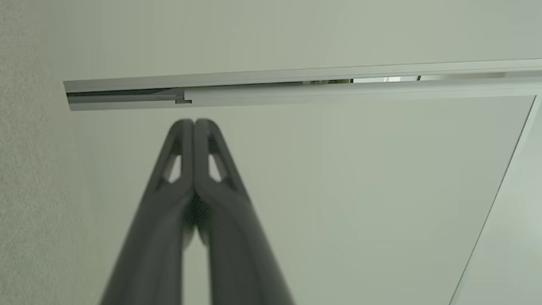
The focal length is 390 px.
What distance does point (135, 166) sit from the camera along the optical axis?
86.7 centimetres

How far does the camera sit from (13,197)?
259 mm

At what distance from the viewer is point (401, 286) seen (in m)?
1.25

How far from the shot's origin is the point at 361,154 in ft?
3.06

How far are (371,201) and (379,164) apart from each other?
0.12 m

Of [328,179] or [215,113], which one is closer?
[215,113]

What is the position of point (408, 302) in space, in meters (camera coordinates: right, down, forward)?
(0.404, 0.446, 1.307)

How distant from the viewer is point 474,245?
117.5 cm

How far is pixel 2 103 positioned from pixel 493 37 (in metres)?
0.85

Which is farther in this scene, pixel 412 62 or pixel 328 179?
pixel 328 179

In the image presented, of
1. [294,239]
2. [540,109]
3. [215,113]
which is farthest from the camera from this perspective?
[294,239]

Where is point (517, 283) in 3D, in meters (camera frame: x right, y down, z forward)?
(0.720, 0.383, 1.312)

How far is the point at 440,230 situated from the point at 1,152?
109.2 cm

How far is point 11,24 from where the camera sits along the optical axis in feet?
0.83

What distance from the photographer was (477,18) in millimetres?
765

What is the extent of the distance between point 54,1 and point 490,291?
1.42 meters

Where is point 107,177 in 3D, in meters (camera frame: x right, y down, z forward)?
(-0.384, 0.062, 0.876)

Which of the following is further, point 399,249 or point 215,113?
point 399,249

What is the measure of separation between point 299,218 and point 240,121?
33.3 centimetres

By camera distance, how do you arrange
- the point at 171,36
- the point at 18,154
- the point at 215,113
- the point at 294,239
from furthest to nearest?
the point at 294,239
the point at 215,113
the point at 171,36
the point at 18,154

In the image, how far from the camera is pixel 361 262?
1166 millimetres

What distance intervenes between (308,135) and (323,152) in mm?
63

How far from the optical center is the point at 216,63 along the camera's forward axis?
0.74 m
